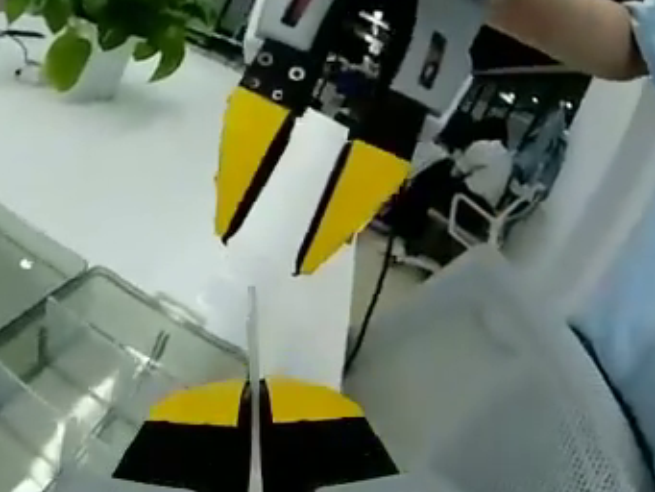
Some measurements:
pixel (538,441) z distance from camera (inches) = 8.3
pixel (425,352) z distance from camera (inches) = 12.9
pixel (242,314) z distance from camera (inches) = 13.3
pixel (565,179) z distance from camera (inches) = 100.6
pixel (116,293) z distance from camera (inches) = 8.7
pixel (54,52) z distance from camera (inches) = 17.1
